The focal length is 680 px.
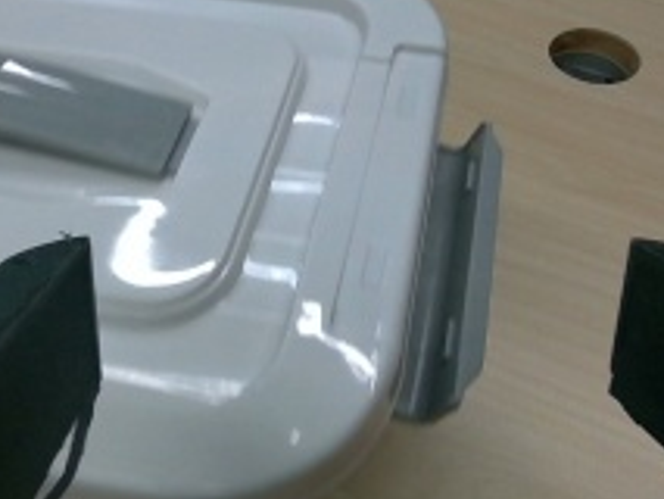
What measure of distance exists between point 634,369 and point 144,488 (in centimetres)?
8.4

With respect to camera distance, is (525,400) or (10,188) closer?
(10,188)

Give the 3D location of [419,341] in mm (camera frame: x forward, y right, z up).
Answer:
(159, 20, -21)

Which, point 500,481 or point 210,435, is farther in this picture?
point 500,481

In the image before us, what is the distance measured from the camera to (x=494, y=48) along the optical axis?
1.292ft

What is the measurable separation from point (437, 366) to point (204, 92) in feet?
0.314

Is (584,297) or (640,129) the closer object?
(584,297)

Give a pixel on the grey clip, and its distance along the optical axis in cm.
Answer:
(462, 269), 16.7 cm

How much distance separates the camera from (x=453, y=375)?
15.4cm

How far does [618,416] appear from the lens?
267mm

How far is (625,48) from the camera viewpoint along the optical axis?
39.9 centimetres

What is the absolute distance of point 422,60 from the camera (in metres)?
0.187

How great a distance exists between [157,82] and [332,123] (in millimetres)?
51

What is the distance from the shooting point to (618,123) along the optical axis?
1.171 ft

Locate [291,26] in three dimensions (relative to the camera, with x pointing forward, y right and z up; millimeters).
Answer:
(203, -12, 68)

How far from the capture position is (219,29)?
0.201m

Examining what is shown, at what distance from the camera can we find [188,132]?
6.85 inches

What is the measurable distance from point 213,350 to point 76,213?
0.168 ft
